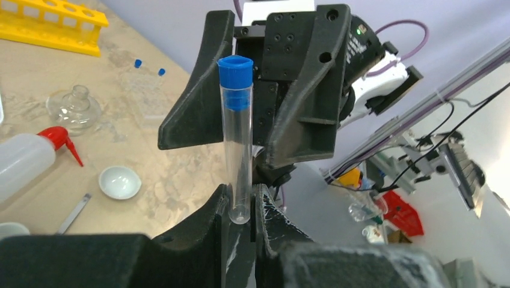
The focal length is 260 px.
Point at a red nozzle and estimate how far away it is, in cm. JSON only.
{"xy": [55, 133], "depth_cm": 39.4}
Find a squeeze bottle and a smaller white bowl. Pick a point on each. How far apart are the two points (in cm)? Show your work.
Squeeze bottle: at (27, 151), depth: about 34.8 cm
Smaller white bowl: at (119, 179), depth: about 44.2 cm
Gap across the image: about 9.0 cm
Depth gap = 44.2 - 34.8 = 9.4 cm
Distance = sqrt(gap across the image^2 + depth gap^2) = sqrt(9.0^2 + 9.4^2) = 13.0 cm
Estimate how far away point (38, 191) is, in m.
0.372
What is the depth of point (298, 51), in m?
0.186
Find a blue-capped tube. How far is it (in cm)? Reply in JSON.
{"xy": [234, 65], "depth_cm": 9.1}
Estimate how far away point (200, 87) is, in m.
0.163
